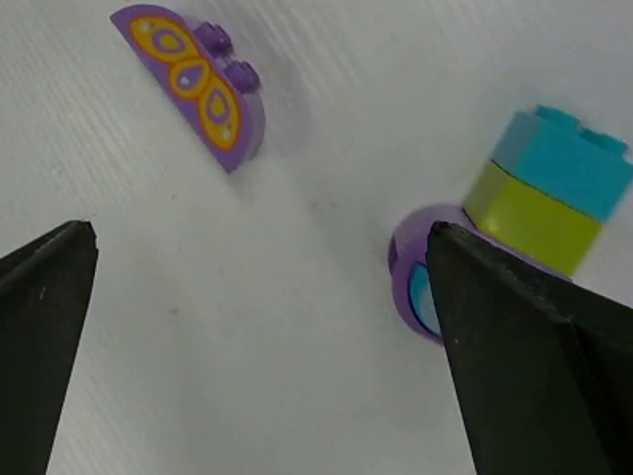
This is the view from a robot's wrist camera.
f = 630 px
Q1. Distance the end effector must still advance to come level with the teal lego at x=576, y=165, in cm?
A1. The teal lego at x=576, y=165 is 3.4 cm ahead.

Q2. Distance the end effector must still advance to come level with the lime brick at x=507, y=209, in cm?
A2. The lime brick at x=507, y=209 is 2.7 cm ahead.

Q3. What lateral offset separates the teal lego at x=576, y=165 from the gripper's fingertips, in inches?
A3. It's 3.7 in to the right.

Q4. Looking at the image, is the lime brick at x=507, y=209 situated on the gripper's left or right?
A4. right

